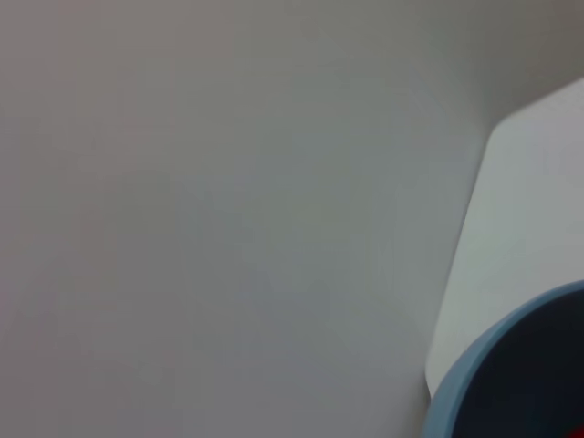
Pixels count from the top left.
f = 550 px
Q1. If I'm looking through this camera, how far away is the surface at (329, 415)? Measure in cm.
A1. 48.5 centimeters

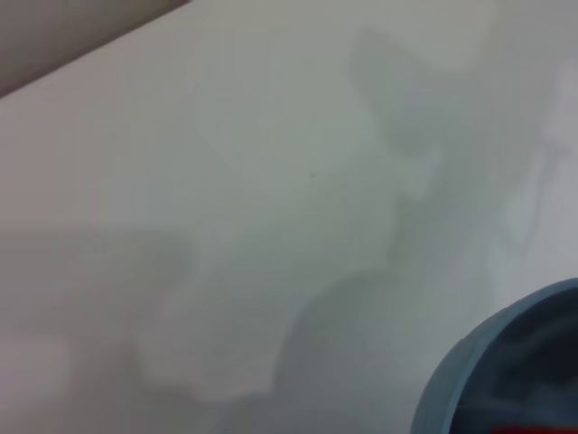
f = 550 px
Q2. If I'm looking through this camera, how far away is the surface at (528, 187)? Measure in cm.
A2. 35.0 centimeters

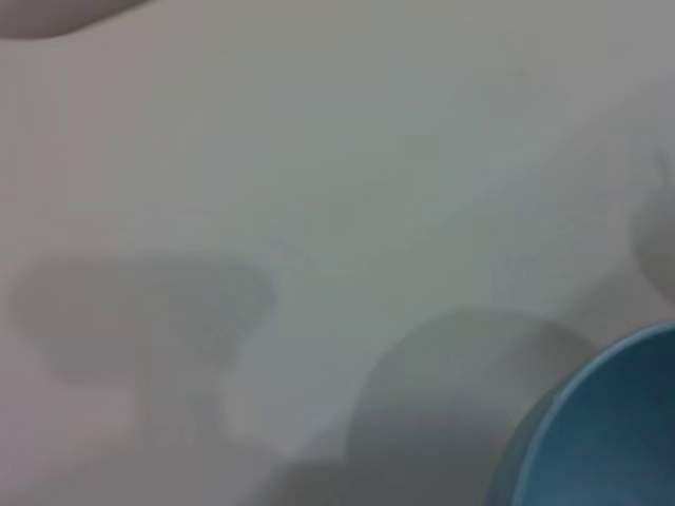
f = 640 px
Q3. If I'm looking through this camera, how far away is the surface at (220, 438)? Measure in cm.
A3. 25.2 centimeters

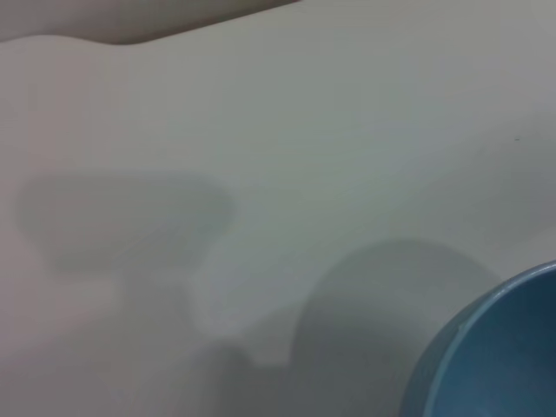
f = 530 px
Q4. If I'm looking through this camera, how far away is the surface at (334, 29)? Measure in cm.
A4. 33.9 centimeters

